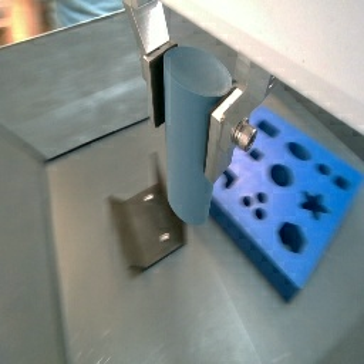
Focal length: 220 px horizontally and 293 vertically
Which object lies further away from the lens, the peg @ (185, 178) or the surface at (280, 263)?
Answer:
surface at (280, 263)
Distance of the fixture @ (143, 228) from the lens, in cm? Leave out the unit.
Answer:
41.5
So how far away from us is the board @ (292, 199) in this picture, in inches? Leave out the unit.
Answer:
15.0
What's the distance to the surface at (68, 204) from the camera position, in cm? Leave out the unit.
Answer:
45.8
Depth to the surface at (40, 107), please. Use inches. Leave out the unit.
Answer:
20.0
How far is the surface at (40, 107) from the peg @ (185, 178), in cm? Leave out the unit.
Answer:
50.0
